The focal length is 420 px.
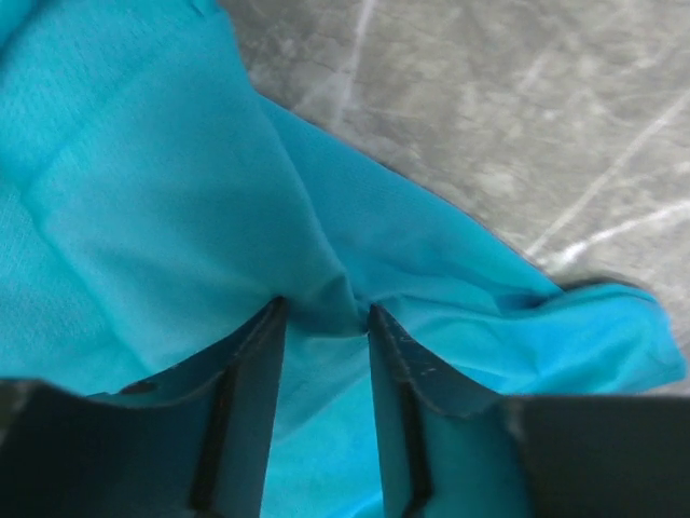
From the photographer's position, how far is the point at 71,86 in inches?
3.62

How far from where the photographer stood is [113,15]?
0.286ft

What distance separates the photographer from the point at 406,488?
67 mm

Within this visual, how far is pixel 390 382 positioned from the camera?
0.276ft

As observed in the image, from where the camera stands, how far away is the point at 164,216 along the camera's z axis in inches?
4.51

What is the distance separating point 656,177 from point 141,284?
8.90 inches

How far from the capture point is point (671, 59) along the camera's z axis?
15.8cm

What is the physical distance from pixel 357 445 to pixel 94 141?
210 millimetres

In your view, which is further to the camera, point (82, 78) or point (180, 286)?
point (180, 286)

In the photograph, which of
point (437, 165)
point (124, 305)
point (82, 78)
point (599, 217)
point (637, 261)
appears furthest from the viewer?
point (637, 261)

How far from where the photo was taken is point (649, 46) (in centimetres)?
15.0

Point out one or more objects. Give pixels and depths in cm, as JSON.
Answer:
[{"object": "teal t-shirt", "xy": [162, 194], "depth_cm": 11.1}]

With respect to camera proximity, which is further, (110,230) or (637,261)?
(637,261)

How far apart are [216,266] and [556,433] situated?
0.112m

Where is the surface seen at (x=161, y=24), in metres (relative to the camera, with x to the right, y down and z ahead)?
(-0.039, -0.051, 0.090)

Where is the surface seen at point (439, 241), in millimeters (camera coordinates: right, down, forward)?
(36, -8, 161)

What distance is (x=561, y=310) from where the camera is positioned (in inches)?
8.28

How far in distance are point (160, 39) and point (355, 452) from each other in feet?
0.757
